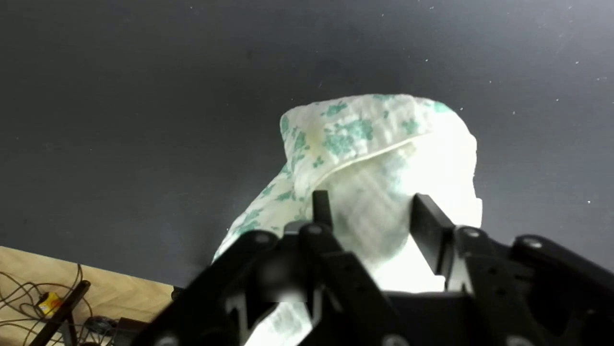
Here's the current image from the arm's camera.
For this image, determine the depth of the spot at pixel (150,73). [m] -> 0.320 meters
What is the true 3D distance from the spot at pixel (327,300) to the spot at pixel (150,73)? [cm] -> 29.9 centimeters
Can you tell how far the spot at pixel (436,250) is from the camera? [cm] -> 13.6 centimeters
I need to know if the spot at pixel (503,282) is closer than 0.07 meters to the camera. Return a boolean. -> false
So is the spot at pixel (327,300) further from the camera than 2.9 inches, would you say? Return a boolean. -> true
